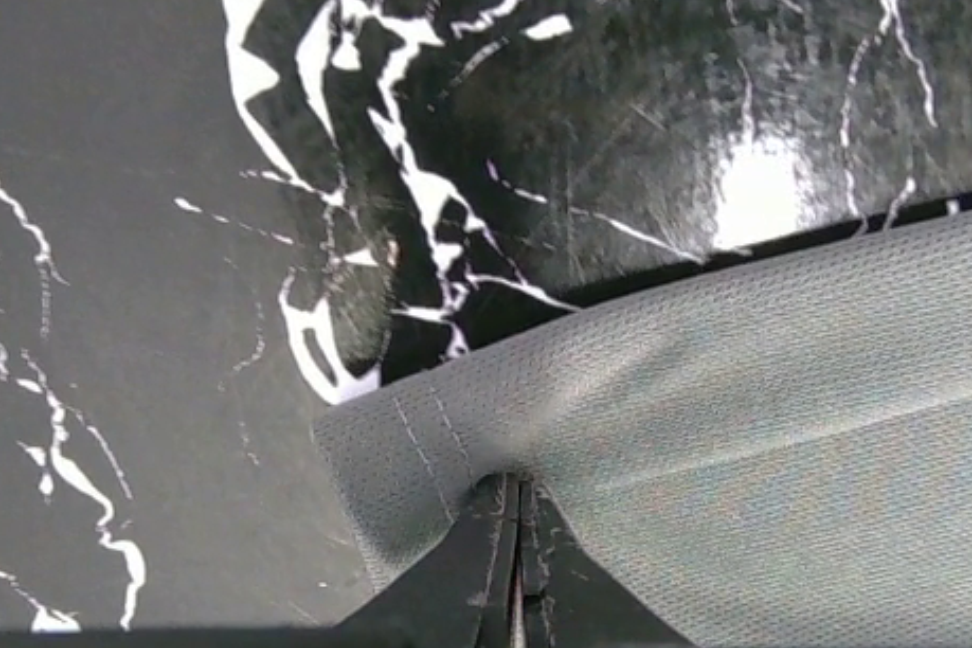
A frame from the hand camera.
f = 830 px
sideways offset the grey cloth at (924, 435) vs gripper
Roughly 72 millimeters to the right for the grey cloth at (924, 435).

